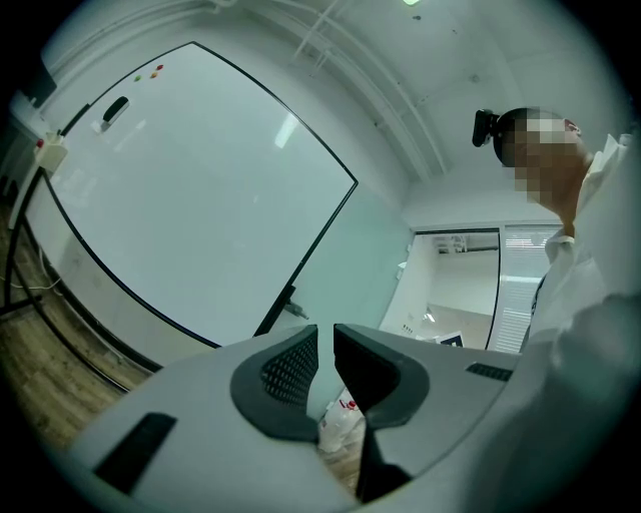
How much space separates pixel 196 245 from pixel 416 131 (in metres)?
2.381

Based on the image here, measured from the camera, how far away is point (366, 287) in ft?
4.142

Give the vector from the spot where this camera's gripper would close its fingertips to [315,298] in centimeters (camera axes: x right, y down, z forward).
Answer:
(-5.7, 28.6, 97.7)

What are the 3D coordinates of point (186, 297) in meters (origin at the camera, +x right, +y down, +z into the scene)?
(-0.405, 0.134, 0.352)

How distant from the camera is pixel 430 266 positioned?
7.676ft

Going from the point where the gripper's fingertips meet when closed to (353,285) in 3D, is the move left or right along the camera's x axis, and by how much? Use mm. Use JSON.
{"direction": "right", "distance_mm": 242}

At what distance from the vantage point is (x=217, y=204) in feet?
1.310

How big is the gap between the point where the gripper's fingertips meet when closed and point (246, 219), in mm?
451

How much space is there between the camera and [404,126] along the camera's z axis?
1.391 metres

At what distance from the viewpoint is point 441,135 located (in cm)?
134.2

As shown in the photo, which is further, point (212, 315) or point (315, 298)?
point (315, 298)

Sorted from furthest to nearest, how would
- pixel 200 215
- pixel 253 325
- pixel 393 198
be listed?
pixel 393 198 > pixel 253 325 > pixel 200 215

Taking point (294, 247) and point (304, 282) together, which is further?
point (304, 282)

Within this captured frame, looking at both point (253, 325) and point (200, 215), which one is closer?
point (200, 215)

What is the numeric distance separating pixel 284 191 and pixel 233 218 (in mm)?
201

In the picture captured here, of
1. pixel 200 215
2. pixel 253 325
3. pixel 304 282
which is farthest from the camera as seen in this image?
pixel 304 282

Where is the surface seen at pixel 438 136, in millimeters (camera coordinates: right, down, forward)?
(1482, -1484, 1372)

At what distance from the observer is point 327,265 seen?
1136 mm

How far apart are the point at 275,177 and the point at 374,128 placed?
199.7 centimetres

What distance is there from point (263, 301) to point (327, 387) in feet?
3.873

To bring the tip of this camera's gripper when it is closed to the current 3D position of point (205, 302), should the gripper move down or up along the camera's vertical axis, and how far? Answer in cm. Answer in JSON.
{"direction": "down", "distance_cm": 10.0}

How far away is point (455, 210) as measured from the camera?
1.248 metres

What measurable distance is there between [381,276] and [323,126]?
1.565 metres

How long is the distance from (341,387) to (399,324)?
1.175m

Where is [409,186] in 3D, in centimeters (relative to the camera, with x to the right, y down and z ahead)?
(127.6, -96.5, 196.1)

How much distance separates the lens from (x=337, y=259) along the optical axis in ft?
3.844

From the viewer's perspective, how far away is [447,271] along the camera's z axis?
2.354 metres
